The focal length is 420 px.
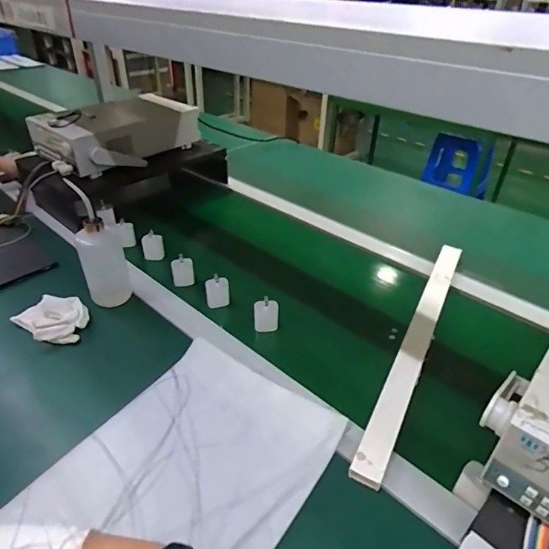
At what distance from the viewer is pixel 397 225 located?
1190mm

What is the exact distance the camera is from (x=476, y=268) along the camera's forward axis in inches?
45.23

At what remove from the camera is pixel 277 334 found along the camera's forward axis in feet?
2.454

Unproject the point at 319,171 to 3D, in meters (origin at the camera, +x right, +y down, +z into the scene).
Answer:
(0.136, -0.314, 1.274)

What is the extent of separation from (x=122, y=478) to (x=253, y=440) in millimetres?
169

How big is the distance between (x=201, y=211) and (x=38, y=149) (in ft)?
1.329

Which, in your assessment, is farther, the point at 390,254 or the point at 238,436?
the point at 390,254

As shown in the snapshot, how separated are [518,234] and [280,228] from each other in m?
0.614

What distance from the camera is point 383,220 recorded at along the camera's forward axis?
1201 millimetres

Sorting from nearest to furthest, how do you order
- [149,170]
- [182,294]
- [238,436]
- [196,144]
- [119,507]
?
[119,507], [238,436], [182,294], [149,170], [196,144]

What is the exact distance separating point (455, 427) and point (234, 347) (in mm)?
408

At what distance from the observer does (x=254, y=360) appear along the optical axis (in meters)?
0.635

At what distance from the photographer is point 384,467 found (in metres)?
0.506

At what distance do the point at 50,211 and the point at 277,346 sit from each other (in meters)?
0.666

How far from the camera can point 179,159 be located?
1.078 meters

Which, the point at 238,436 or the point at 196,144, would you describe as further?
the point at 196,144

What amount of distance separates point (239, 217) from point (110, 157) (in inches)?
14.21

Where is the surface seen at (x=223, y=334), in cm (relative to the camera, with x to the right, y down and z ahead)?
(-8.1, 9.6, 66.9)

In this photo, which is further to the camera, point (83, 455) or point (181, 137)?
point (181, 137)

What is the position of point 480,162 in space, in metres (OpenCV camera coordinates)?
(1.139, -0.618, 2.322)

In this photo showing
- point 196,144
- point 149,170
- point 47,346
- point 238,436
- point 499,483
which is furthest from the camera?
point 196,144

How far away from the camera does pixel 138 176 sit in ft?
3.267

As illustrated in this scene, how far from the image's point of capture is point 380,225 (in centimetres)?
120.9
